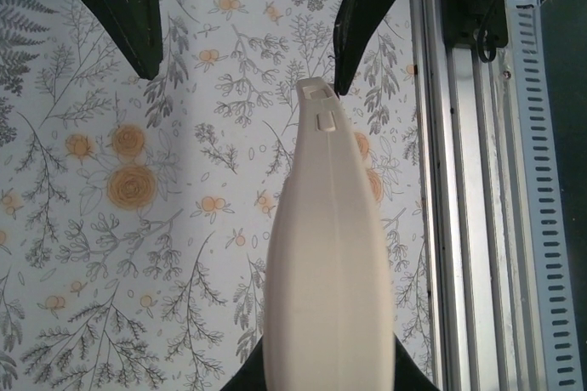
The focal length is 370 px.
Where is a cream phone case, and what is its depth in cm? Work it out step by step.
Position in the image: (326, 238)
Edges: (272, 234), (384, 234)
Size in pixels = 384 - 272 = 112 px
Physical size: about 2.1 cm
Depth = focal length * physical size / size in pixels = 370 * 2.1 / 112 = 6.9 cm
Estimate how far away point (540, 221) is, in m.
0.373
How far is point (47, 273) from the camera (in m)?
0.290
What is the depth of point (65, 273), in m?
0.292
